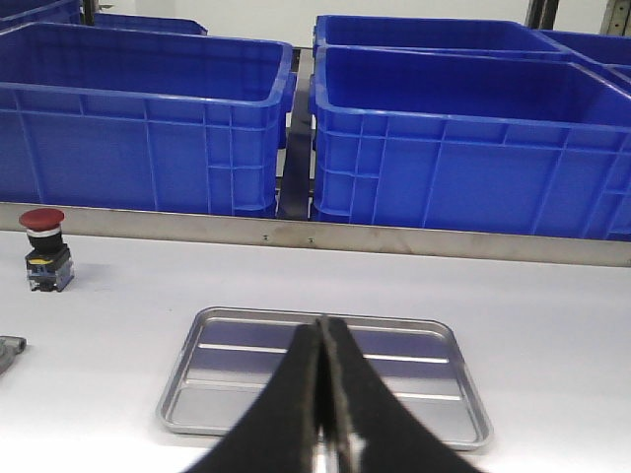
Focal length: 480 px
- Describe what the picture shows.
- A shallow grey metal tray lies on a white surface in front of a row of blue plastic bins, with a small black object with a red top to the left and a dark, blurry gripper at the bottom.
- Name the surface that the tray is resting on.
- A white tabletop
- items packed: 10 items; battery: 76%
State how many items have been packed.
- 10 items have been packed.
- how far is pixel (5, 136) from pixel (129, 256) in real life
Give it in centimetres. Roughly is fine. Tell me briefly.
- 18 cm or so.
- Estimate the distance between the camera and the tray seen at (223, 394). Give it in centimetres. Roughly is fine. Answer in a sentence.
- Its depth is about 35 cm.
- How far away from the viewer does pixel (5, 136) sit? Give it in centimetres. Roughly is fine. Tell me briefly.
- 52 cm.
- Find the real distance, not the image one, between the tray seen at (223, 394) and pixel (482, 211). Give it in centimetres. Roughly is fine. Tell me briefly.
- Roughly 35 cm.
